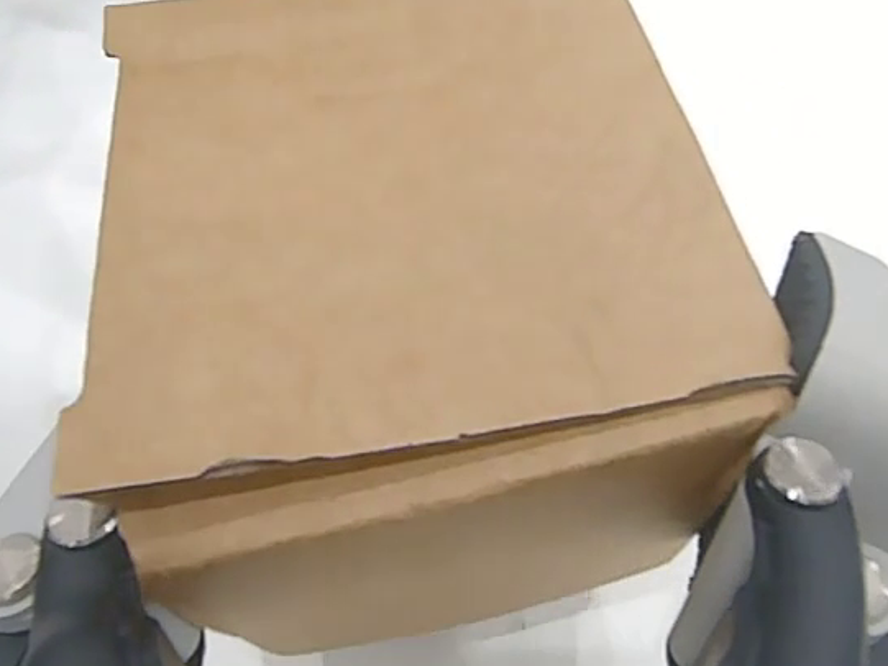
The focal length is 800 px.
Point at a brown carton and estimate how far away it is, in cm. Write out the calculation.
Position in the image: (439, 342)
Endpoints: (89, 343), (753, 265)
Size in pixels = sqrt((753 - 89)^2 + (343 - 265)^2) = 669 px
Physical size ≈ 8.1 cm
Distance from the camera = focal length * physical size / size in pixels = 800 * 8.1 / 669 = 9.7 cm
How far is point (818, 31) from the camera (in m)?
0.300
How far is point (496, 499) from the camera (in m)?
0.088
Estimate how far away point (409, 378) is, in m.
0.091
